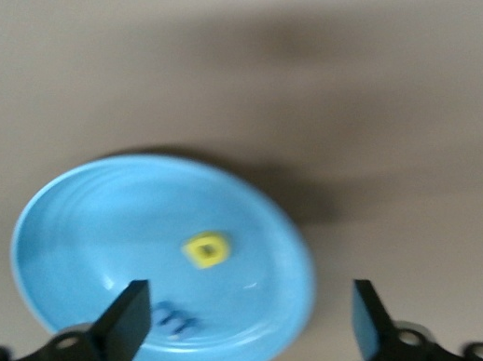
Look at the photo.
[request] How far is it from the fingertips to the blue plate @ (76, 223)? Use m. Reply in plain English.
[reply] The separation between the fingertips and the blue plate @ (76, 223) measures 0.142 m.
